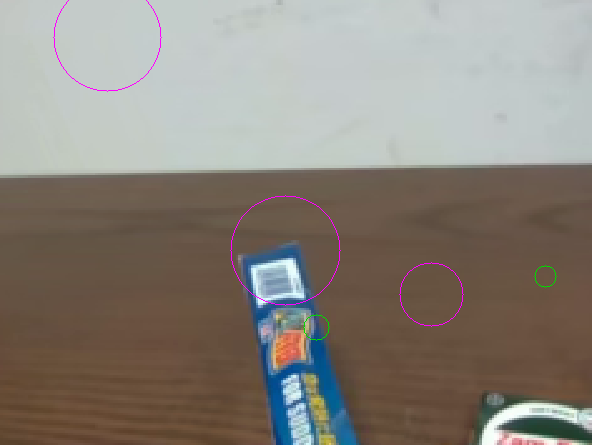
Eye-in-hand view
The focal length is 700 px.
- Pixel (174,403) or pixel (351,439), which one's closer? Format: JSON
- {"result": "pixel (351,439)"}
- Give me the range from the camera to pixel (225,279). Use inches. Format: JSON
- {"result_in": 18.7}
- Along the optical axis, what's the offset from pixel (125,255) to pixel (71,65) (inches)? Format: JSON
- {"result_in": 4.0}
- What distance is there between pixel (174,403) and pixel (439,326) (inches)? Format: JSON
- {"result_in": 6.2}
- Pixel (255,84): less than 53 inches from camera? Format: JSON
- {"result": true}
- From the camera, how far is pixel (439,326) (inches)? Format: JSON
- {"result_in": 15.8}
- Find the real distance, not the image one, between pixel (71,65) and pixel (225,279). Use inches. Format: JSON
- {"result_in": 10.7}
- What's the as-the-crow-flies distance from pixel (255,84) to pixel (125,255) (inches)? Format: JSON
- {"result_in": 7.3}
